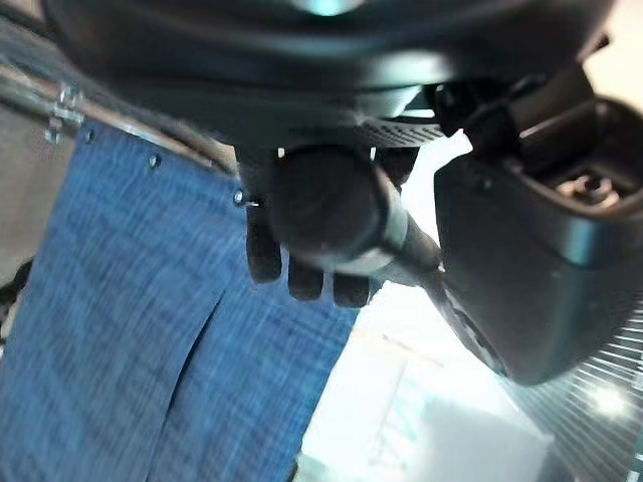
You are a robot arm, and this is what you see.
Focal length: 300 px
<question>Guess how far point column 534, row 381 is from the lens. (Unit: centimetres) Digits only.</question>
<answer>6.9</answer>
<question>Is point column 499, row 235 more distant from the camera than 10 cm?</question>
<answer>no</answer>
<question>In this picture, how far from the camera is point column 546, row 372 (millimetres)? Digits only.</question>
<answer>65</answer>
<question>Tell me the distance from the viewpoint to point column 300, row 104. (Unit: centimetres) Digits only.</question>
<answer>5.4</answer>
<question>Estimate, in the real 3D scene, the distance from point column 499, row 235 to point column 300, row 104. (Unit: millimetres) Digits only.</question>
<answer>46</answer>
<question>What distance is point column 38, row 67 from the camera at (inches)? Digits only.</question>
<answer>9.6</answer>
